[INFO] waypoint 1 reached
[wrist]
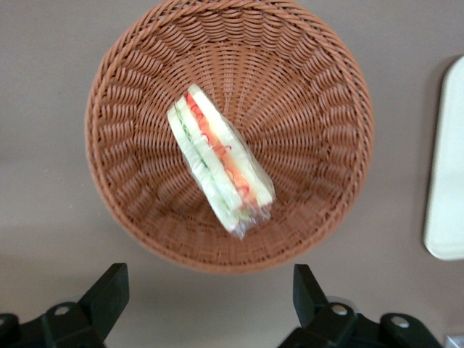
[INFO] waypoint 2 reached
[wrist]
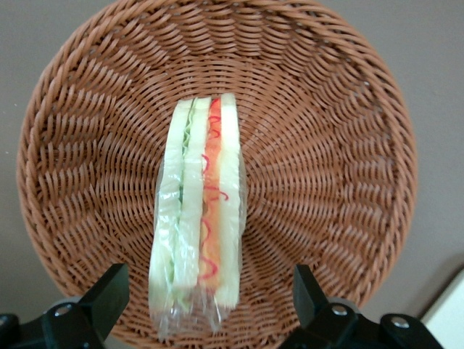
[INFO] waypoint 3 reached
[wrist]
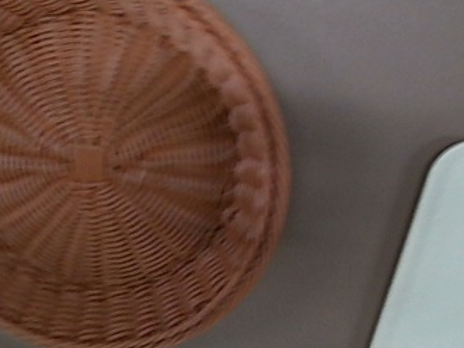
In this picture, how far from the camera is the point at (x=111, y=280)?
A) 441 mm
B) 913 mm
A
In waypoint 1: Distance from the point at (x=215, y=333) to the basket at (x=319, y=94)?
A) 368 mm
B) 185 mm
A
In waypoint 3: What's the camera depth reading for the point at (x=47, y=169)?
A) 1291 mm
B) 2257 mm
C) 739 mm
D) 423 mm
D
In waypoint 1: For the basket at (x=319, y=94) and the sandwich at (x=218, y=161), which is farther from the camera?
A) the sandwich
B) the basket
B
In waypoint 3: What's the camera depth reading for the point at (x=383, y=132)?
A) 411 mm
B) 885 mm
A
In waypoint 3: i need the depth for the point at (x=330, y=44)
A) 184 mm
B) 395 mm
B
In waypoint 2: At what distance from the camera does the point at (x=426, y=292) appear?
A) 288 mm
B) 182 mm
A
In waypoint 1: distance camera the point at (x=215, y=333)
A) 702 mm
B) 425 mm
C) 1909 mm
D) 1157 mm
B
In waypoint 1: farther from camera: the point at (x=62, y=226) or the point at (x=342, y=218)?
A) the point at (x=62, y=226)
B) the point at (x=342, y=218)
A
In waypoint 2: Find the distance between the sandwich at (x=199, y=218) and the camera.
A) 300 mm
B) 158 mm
B
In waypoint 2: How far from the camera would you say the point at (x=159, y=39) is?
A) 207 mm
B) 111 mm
A
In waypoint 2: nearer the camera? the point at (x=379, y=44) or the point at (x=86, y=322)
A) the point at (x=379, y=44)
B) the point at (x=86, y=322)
B
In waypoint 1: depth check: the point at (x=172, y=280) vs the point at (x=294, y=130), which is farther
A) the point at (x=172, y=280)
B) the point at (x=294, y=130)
A
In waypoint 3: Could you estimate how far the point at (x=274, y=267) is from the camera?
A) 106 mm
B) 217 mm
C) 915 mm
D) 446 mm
D
